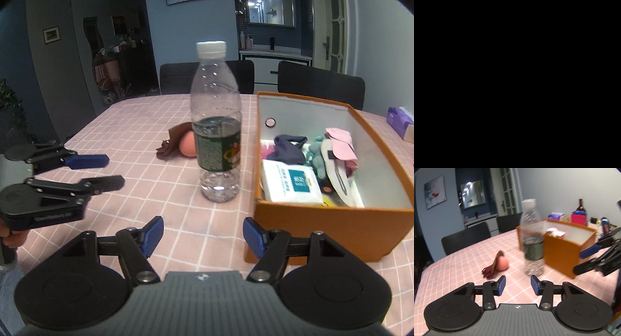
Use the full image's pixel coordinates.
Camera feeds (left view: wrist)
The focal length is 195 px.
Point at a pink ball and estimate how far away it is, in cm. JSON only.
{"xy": [187, 147], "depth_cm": 37.7}
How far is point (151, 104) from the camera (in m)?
0.702
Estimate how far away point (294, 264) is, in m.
0.199
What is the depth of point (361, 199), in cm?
26.7
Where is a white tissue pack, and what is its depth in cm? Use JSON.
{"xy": [289, 183], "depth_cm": 26.0}
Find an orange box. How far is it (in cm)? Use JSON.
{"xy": [323, 222], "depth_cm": 14.5}
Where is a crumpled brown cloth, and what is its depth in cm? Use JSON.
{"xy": [172, 144], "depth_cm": 38.1}
